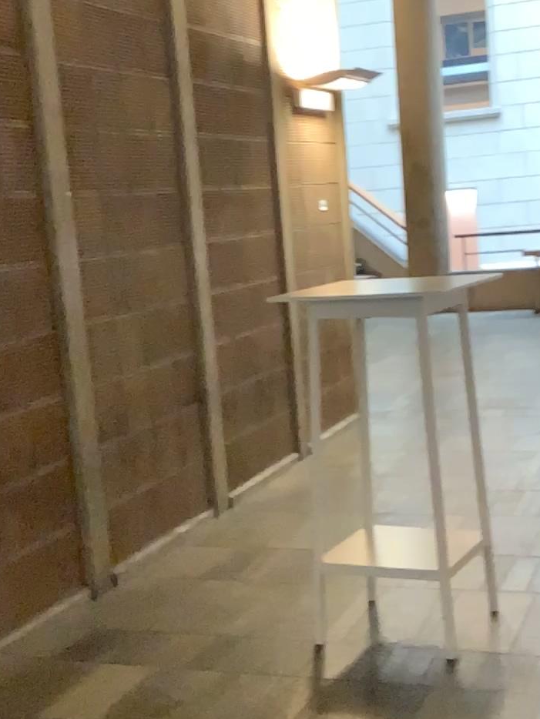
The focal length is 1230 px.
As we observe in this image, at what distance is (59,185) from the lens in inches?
186

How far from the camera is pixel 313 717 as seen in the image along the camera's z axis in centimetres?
351

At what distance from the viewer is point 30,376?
4543 mm

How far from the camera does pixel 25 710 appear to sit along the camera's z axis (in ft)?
12.2
